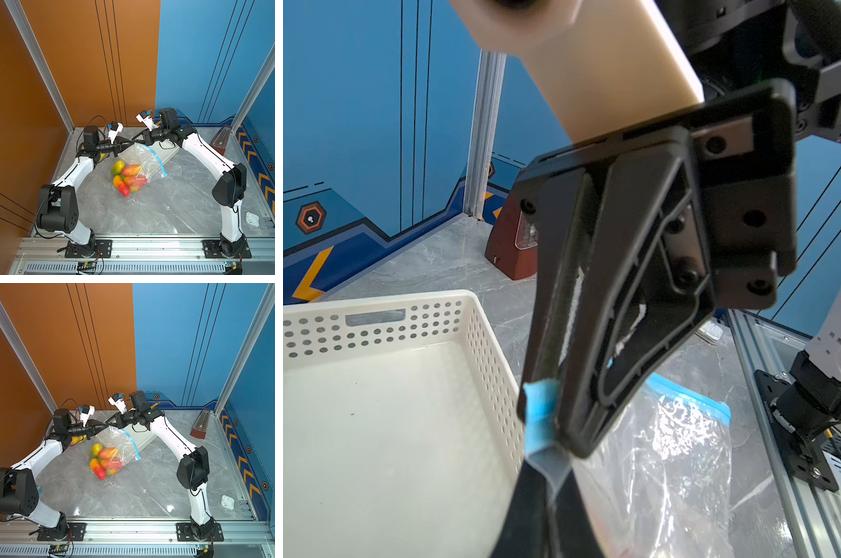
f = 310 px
What distance separates the white perforated basket seen at 352,319 from the camera? Answer: 0.406m
is the gripper right of the white perforated basket seen at 352,319 Answer: yes
